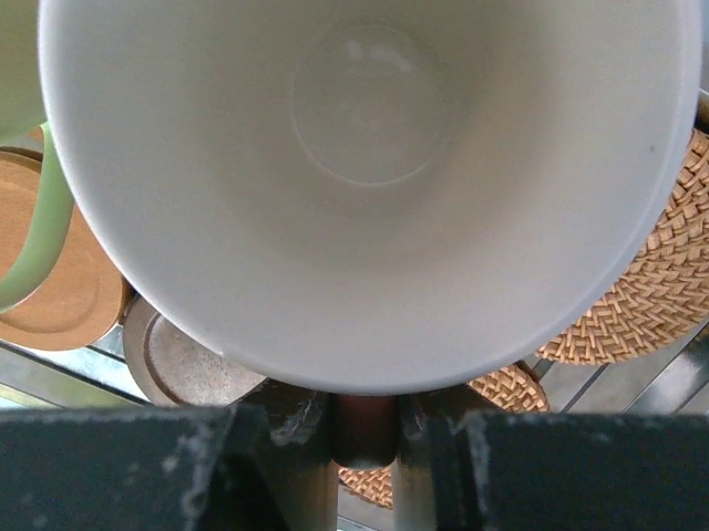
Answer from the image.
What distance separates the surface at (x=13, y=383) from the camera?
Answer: The surface at (x=13, y=383) sits about 0.235 meters away.
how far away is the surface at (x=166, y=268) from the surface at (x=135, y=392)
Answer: roughly 0.186 meters
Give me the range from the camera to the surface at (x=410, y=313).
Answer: Around 0.091 meters.
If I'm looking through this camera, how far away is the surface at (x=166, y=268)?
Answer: It's about 0.078 meters away.
